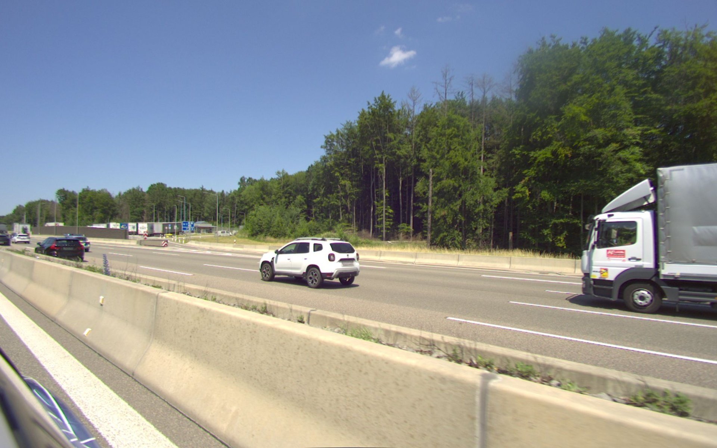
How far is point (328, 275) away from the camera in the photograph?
12.1 meters

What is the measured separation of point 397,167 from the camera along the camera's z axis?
7891 cm

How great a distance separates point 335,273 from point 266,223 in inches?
2611

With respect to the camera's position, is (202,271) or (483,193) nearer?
(202,271)

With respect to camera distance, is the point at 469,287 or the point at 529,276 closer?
the point at 469,287

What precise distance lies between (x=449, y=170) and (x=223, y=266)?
33.3m

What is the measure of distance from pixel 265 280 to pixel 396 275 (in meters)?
5.75

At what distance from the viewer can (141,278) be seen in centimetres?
1468

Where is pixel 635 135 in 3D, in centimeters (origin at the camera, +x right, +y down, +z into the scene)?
(3070, -920, 4049)

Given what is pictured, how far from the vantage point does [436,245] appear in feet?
166

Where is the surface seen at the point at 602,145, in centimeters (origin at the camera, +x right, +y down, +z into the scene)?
(2722, -822, 4060)

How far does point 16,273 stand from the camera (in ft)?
32.1

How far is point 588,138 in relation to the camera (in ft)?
133

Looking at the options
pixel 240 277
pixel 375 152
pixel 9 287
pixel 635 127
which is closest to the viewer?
pixel 9 287

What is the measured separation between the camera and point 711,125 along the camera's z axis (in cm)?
3630

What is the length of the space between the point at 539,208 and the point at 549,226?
354 centimetres

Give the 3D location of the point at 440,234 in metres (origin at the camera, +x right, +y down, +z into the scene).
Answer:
(10.97, 1.43, 46.92)

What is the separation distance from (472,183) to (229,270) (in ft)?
121

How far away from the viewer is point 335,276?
39.1ft

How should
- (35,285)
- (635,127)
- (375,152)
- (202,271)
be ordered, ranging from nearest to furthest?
(35,285) → (202,271) → (635,127) → (375,152)

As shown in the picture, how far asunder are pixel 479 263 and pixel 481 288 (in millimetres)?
11347

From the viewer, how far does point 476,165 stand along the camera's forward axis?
45652 millimetres
